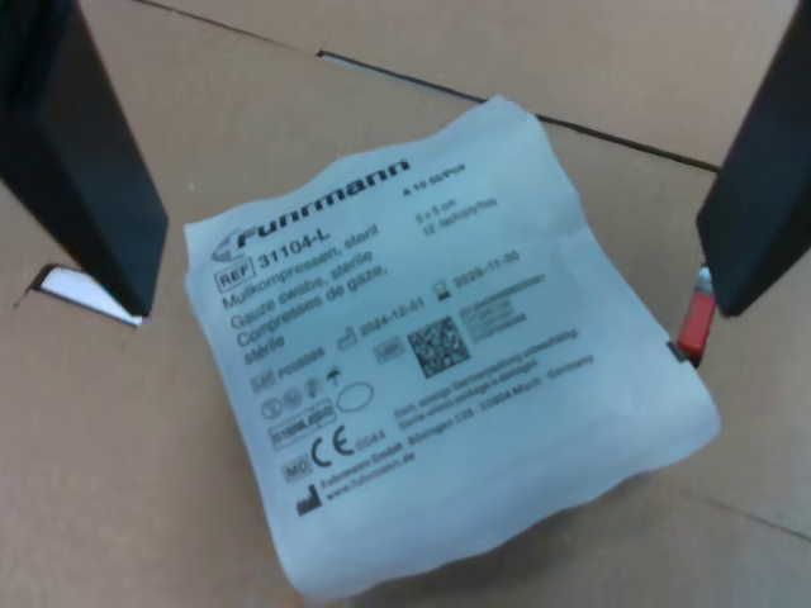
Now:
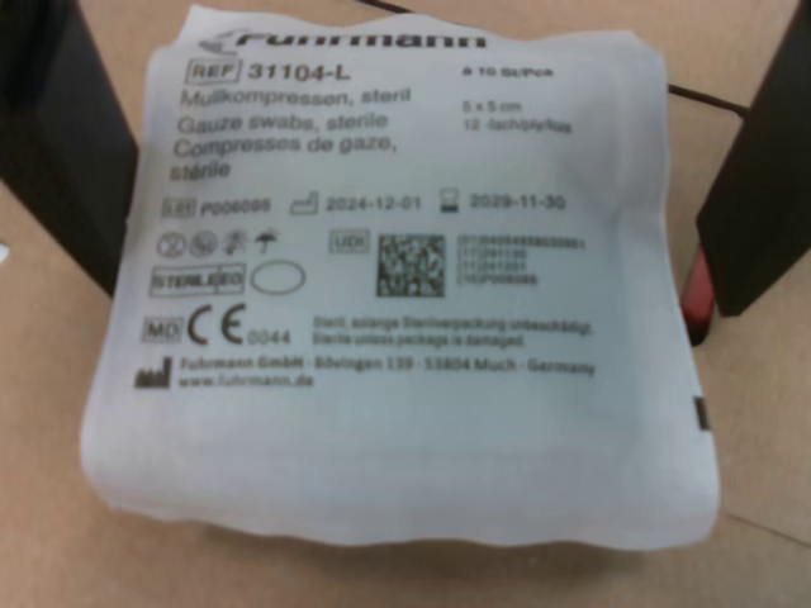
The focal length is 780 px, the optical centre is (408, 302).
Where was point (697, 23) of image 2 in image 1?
[670, 122]
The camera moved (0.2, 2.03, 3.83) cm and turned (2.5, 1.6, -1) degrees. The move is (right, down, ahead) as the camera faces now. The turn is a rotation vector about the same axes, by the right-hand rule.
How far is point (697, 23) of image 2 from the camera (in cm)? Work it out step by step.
In image 1: (670, 122)
Lens distortion: small
Without the rotation = (670, 122) rotated by (-2.5, -1.6, 1) degrees = (647, 163)
Disparity in y = 163 − 23 = 140 px
Pixels from centre = 163 − 302 = -139 px
Depth = (focal length × move down − pixels from centre × move ahead) ÷ disparity = (780 × 2.03 − (-139) × 3.83) ÷ 140 = (1583.4 − (-532.37)) ÷ 140 = 2115.77 ÷ 140 = 15.1 cm
